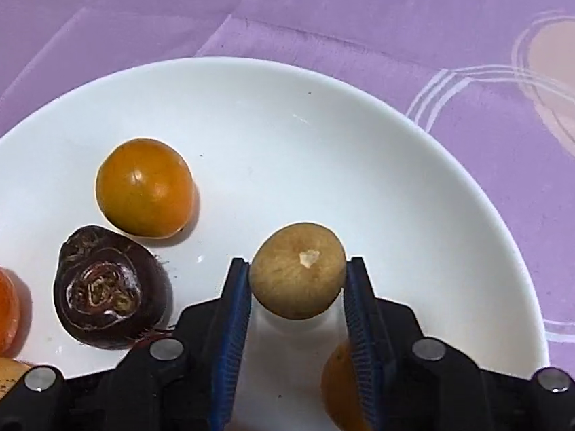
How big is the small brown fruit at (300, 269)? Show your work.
Actual size ≈ 2.9 cm
Edges: (271, 311), (329, 229)
Size in pixels = √((329 - 271)² + (311 - 229)²) = 100 px
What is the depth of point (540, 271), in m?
0.154
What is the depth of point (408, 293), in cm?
14.3
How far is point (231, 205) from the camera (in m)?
0.172
